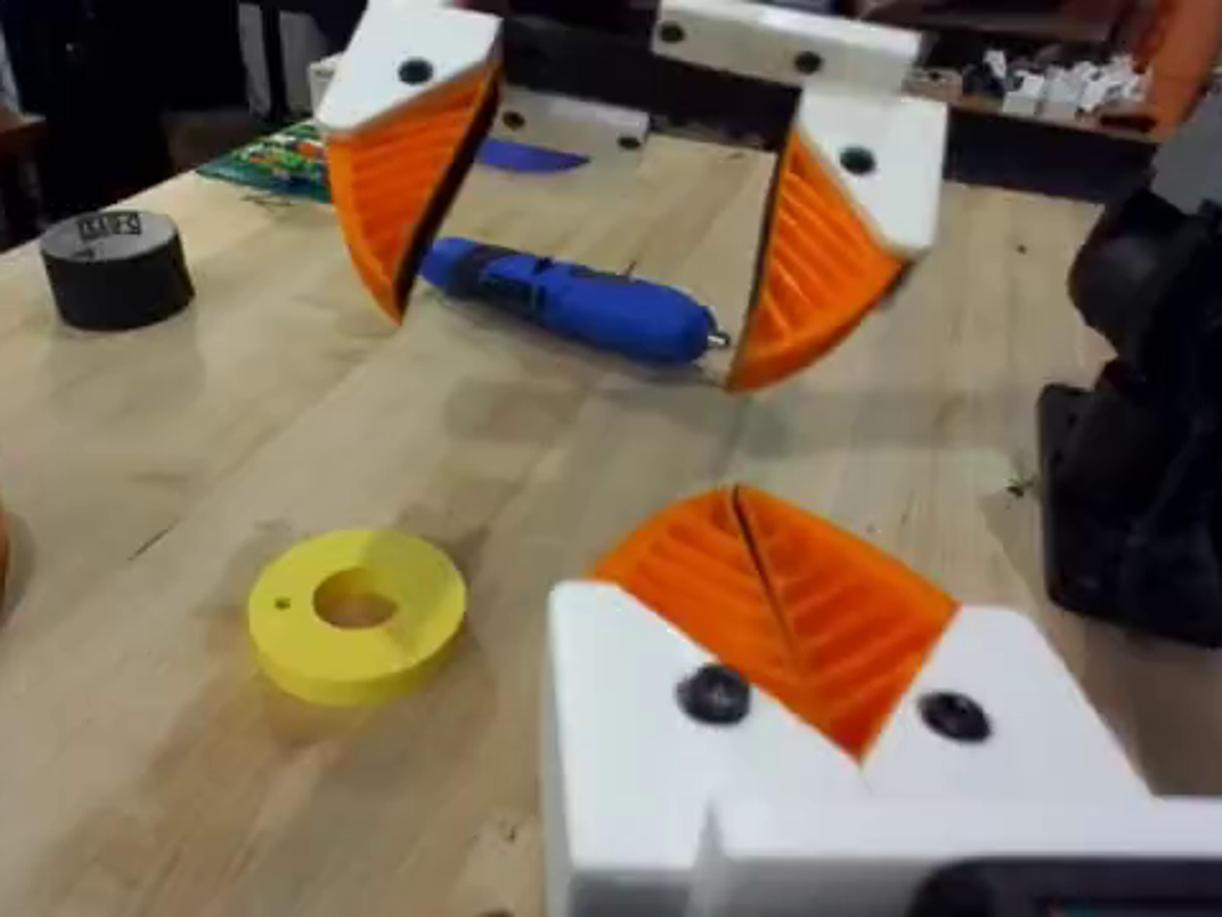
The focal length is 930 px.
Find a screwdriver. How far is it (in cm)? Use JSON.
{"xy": [619, 314], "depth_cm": 55.7}
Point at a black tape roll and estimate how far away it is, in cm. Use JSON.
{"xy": [115, 258], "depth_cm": 57.1}
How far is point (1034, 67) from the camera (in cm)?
165.3
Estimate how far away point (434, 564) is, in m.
0.40
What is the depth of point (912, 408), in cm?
54.2
